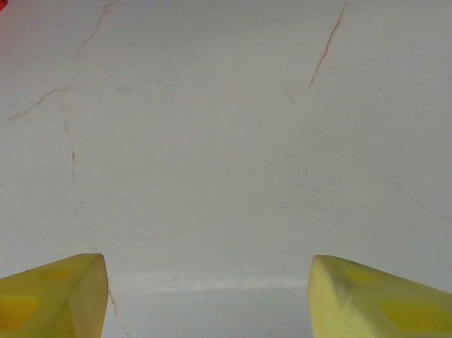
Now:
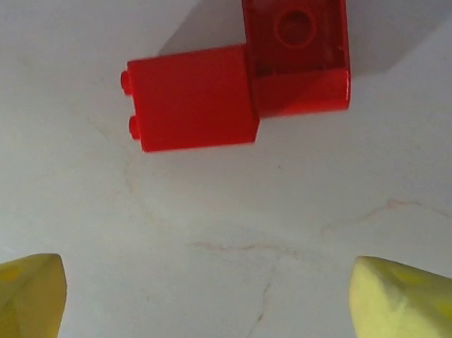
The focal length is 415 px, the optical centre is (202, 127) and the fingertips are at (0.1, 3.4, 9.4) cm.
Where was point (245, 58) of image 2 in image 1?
out of view
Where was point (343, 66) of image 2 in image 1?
out of view
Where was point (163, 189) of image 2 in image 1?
out of view
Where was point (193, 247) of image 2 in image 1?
[10, 122]
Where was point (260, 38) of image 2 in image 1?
out of view
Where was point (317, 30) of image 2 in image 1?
out of view
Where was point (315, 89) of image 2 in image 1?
out of view
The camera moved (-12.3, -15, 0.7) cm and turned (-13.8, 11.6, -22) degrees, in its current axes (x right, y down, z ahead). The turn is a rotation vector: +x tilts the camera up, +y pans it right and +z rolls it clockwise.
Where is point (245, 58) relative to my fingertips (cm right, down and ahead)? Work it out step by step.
Same point in image 1: out of view, so can't triangulate
Depth by eye ≈ 13.0 cm
Right of the camera = (x - centre x) · depth / focal length = (245 - 202) · 13.0 / 415 = 1.3 cm
Down from the camera = (y - centre y) · depth / focal length = (58 - 127) · 13.0 / 415 = -2.2 cm
From the fingertips = (right, down, depth) - fingertips = (1.3, -2.2, 13.0) - (0.1, 3.4, 9.4) = (1.2, -5.6, 3.6) cm
Is that point where the fingertips would close? no
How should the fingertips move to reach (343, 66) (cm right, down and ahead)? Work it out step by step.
Same point in image 1: out of view, so can't triangulate
Depth by eye ≈ 13.1 cm
Right of the camera = (x - centre x) · depth / focal length = (343 - 202) · 13.1 / 415 = 4.5 cm
Down from the camera = (y - centre y) · depth / focal length = (66 - 127) · 13.1 / 415 = -1.9 cm
From the fingertips = (right, down, depth) - fingertips = (4.5, -1.9, 13.1) - (0.1, 3.4, 9.4) = (4.4, -5.3, 3.7) cm
Is that point where the fingertips would close? no
